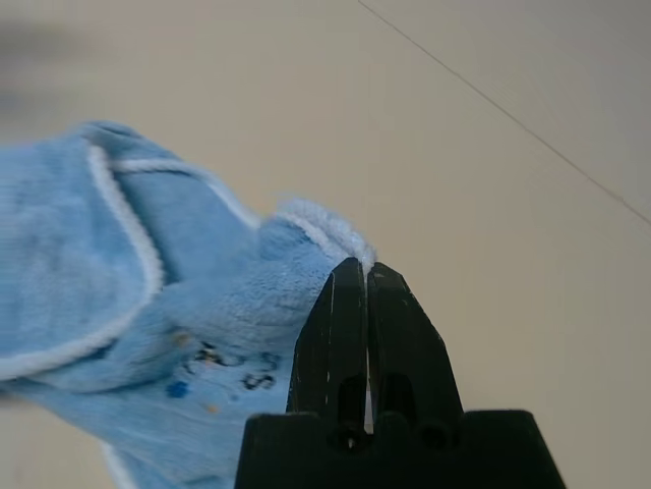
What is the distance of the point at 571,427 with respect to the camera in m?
0.225

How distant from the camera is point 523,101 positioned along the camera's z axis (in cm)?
39.9

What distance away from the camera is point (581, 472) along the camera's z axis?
213 mm

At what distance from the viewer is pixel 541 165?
348mm

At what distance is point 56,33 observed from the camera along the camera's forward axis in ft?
1.041

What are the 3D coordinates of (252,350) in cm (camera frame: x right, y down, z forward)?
(-2.6, 4.2, 15.8)

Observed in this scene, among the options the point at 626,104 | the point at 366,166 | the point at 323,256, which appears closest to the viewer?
the point at 323,256

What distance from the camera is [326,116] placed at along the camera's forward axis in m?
0.327

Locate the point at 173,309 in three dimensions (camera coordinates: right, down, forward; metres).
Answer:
(-0.059, 0.027, 0.162)

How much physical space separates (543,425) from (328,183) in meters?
0.198

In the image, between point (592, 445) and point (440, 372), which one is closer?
point (440, 372)

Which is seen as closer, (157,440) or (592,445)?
(157,440)

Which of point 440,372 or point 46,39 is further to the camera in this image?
point 46,39

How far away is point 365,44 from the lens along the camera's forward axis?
1.306 ft

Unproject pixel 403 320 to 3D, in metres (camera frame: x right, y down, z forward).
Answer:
(0.020, 0.019, 0.096)

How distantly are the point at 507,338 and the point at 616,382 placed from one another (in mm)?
73

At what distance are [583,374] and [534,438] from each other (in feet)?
0.746

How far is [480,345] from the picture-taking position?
9.52 inches

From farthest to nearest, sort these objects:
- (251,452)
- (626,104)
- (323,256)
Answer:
(626,104) → (323,256) → (251,452)

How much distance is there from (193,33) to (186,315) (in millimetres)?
295

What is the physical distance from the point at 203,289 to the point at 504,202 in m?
0.250

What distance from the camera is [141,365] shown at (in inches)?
6.55

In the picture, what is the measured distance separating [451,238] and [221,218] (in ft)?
0.526
